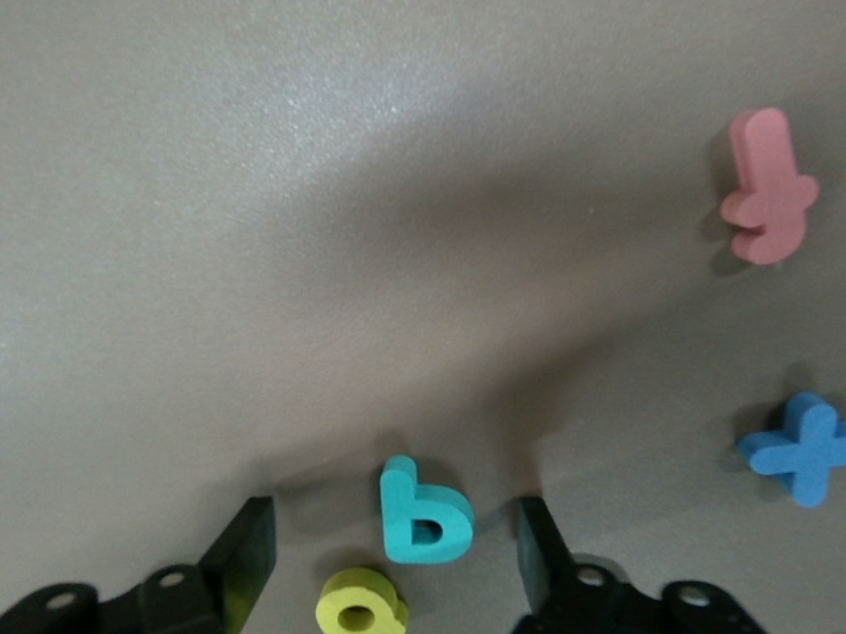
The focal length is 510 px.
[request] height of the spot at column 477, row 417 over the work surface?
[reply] 0.0cm
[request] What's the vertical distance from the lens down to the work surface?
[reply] 12.8cm
